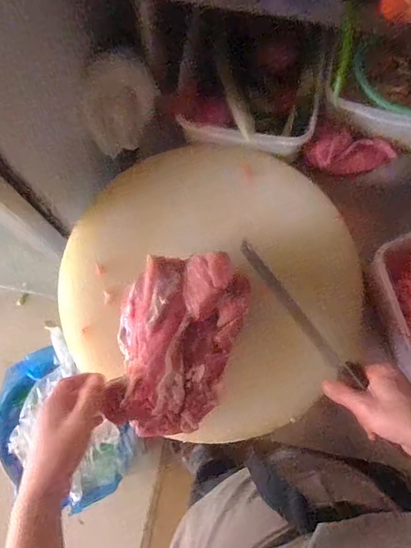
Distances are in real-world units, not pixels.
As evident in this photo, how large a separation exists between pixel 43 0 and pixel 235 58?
0.28 meters

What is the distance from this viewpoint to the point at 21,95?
2.089 ft

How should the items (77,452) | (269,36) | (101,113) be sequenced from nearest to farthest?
(77,452) → (269,36) → (101,113)

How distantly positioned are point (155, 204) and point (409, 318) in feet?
1.28

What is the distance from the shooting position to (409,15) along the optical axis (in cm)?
45.0

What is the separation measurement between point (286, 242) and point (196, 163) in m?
0.18

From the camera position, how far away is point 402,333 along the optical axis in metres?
0.56

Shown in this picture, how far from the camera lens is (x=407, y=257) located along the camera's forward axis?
574 millimetres

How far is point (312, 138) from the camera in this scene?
2.133ft

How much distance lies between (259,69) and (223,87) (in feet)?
0.19

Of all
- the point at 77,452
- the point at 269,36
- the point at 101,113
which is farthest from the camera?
the point at 101,113

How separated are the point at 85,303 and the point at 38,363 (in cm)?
51.0

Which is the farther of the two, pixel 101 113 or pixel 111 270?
pixel 101 113

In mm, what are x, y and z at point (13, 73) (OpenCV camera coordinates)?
(-279, -292, 622)

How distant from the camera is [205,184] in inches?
25.84

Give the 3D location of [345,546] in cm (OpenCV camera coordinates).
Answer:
(11.2, 21.8, 34.1)

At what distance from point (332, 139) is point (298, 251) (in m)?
0.18

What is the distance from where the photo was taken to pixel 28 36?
608 mm

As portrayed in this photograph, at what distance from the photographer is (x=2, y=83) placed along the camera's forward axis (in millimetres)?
620

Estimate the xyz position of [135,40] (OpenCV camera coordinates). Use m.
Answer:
(-0.102, -0.343, 0.626)

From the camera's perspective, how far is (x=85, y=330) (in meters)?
0.58

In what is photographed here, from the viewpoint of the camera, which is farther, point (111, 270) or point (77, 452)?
point (111, 270)

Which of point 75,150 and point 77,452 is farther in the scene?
point 75,150
